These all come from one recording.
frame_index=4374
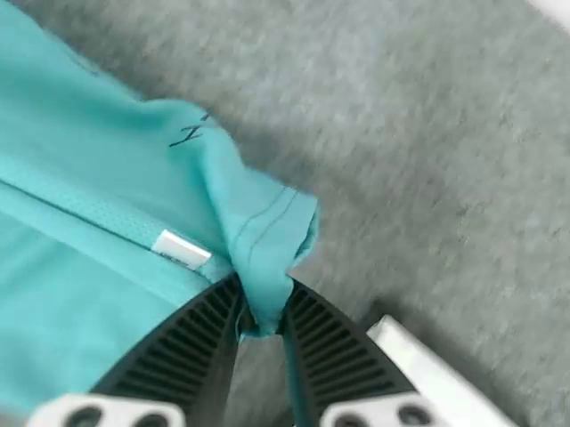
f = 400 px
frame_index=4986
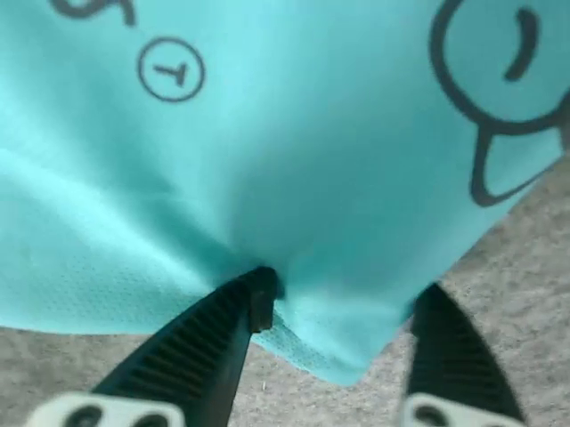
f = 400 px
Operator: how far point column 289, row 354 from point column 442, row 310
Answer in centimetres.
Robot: 5.6
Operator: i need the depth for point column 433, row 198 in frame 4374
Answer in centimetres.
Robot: 25.4
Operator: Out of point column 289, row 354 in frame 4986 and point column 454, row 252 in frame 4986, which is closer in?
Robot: point column 454, row 252 in frame 4986
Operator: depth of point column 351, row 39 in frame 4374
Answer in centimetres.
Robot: 23.2
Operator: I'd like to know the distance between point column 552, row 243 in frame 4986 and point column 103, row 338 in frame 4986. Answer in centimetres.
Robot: 13.7
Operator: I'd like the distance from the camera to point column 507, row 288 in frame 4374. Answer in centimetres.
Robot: 27.5
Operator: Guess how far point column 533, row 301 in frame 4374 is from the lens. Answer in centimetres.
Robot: 28.1
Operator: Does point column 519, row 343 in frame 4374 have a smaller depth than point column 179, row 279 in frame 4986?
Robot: No.
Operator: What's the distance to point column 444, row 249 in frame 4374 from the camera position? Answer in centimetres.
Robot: 25.9
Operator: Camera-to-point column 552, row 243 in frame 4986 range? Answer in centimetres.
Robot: 10.8
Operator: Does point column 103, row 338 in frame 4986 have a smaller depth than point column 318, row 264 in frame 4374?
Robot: Yes.
